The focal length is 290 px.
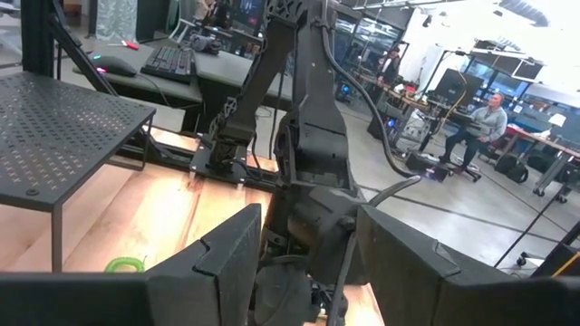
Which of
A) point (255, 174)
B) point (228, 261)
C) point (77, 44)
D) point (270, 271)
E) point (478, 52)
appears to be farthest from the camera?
point (478, 52)

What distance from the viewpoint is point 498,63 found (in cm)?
460.9

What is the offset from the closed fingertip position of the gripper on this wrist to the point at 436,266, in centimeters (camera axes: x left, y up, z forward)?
(-2.1, -0.3, -4.7)

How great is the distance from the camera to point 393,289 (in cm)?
7.8

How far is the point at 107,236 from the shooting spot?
1.396ft

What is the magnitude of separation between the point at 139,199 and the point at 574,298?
1.874 ft

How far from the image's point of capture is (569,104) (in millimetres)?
4462

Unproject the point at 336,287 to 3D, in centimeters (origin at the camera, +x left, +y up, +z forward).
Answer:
(-4.1, -10.3, 24.6)

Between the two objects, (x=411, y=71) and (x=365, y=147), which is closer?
(x=365, y=147)

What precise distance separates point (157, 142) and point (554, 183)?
21.404ft

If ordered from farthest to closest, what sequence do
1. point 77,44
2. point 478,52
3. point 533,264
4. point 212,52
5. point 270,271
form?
point 478,52 → point 533,264 → point 212,52 → point 77,44 → point 270,271

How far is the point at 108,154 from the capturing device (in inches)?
14.77

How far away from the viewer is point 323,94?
0.33 m

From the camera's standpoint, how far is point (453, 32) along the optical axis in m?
4.72

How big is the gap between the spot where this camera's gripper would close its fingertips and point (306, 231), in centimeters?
15.2

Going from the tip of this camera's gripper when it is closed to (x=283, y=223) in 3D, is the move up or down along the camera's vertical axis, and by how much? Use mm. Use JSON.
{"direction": "down", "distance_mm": 43}

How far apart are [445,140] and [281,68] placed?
4.79 m

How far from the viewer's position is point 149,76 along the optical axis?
3.093 ft

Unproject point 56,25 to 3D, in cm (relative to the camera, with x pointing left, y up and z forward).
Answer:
(39.9, 24.1, 50.2)

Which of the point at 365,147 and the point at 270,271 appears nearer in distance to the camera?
the point at 270,271

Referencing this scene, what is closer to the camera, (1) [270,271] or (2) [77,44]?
(1) [270,271]

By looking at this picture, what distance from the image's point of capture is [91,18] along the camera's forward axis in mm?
3660

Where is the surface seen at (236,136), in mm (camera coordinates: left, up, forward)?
(105, 59, 607)

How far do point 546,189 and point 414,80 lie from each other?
2.98m

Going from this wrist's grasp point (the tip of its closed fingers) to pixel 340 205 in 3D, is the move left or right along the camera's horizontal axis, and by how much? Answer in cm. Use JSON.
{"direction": "right", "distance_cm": 3.5}

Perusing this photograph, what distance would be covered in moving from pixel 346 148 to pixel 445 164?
184.91 inches

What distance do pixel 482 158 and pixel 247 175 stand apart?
20.582ft
